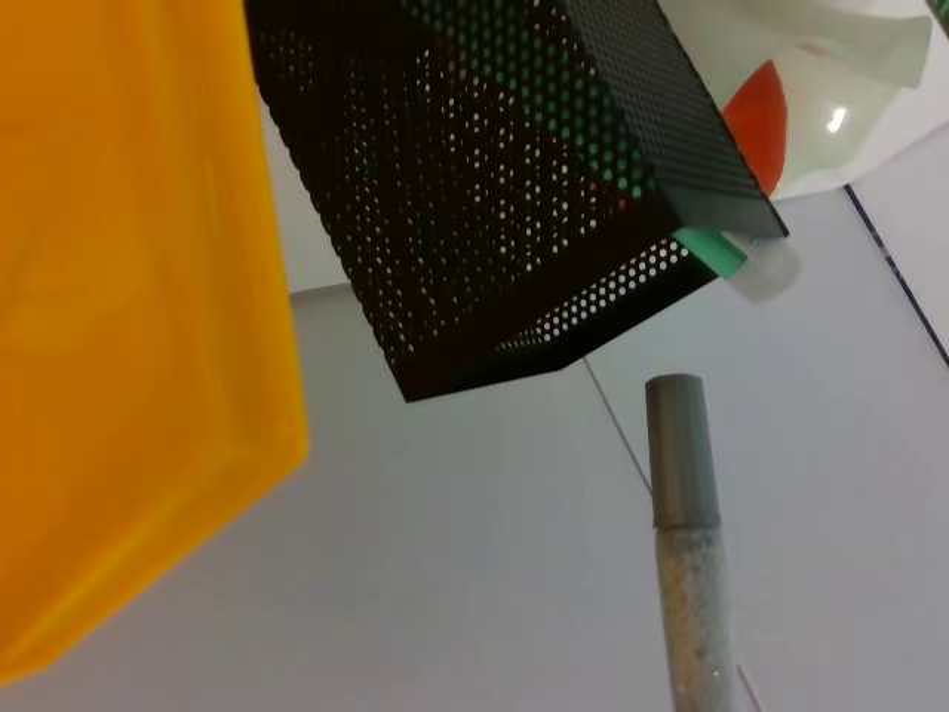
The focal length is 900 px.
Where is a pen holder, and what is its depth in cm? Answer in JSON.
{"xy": [490, 177], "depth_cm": 17.7}
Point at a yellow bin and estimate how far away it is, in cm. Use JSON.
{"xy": [120, 295], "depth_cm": 13.4}
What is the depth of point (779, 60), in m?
0.376
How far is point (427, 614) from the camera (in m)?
0.415
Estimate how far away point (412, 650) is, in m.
0.403
